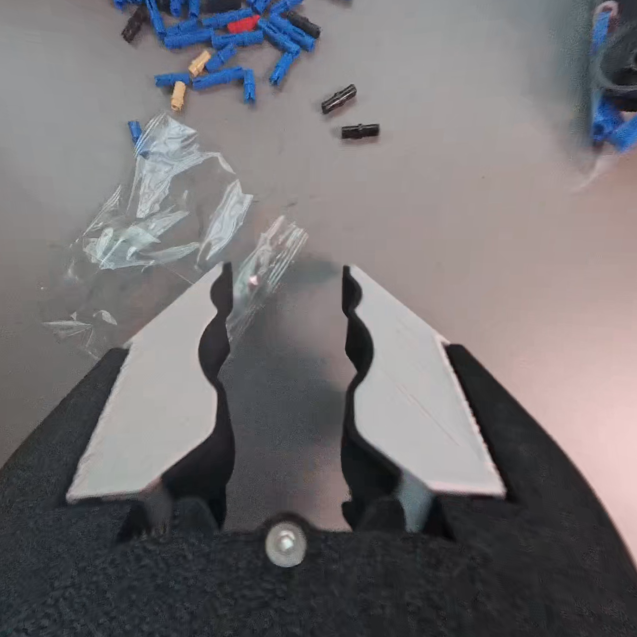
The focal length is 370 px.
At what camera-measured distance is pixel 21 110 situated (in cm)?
16.9

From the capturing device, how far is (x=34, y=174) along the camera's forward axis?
16.8 cm

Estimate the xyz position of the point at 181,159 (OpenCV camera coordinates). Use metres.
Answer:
(-0.065, -0.074, 0.166)

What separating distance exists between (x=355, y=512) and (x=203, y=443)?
10.9 cm

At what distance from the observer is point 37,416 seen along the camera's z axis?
0.533 feet

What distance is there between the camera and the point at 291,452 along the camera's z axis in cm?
15.9

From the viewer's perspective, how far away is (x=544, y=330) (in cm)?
15.8

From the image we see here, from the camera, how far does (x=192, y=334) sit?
0.095m

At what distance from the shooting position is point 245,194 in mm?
164

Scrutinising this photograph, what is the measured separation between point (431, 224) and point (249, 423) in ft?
0.376

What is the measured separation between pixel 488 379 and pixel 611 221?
0.389 ft

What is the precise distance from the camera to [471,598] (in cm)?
5.0

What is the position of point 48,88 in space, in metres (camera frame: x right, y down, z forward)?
(-0.134, -0.114, 0.169)

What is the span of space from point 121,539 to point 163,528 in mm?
12

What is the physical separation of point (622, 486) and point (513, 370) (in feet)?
0.185

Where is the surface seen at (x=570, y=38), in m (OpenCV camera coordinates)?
(0.105, -0.119, 0.163)

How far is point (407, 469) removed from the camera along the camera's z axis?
0.068 m

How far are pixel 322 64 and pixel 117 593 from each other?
0.194 meters
